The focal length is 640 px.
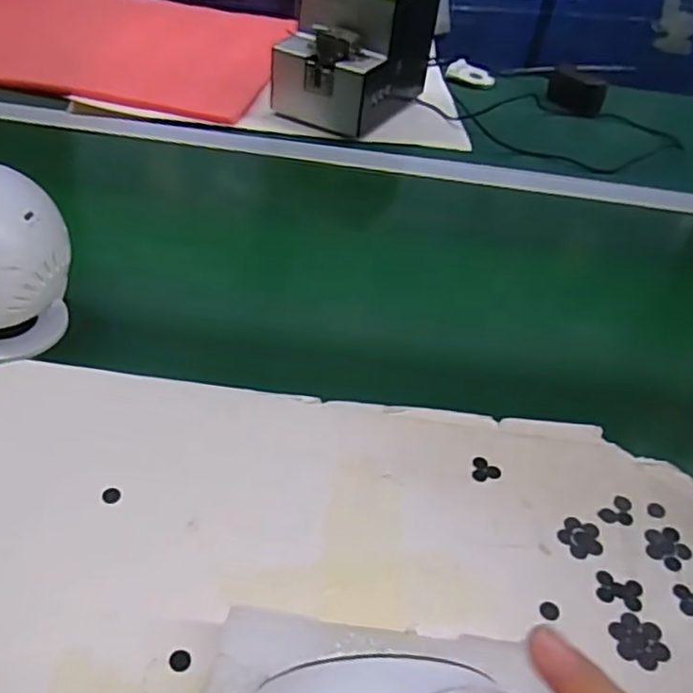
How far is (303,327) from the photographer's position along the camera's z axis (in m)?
1.27

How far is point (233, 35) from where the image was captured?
1149mm

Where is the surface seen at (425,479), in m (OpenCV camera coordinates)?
(0.050, 0.086, 0.411)

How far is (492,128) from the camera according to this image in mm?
826

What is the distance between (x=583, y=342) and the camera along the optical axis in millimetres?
1098

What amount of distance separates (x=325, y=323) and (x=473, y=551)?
2.980ft

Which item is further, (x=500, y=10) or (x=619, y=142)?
(x=500, y=10)

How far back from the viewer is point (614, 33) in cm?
108.7

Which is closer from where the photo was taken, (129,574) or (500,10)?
(129,574)

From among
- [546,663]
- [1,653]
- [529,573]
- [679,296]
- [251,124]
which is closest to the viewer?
[546,663]

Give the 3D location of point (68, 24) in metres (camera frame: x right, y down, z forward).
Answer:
(-0.454, -0.524, 1.050)

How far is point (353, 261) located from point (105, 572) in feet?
3.12

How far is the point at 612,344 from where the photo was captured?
105.6cm

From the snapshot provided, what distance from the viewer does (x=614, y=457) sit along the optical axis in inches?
17.24

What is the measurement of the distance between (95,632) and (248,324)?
3.207 feet

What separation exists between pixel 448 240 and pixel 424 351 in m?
0.21

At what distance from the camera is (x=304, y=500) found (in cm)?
37.9

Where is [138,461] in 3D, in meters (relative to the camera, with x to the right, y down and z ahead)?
(-0.127, 0.071, 0.382)

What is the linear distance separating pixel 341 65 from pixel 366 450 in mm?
493

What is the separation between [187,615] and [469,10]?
1.04 m

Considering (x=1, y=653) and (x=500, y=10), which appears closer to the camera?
(x=1, y=653)

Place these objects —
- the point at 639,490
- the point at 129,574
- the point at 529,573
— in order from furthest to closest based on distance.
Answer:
the point at 639,490, the point at 529,573, the point at 129,574

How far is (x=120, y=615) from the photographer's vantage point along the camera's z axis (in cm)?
31.8
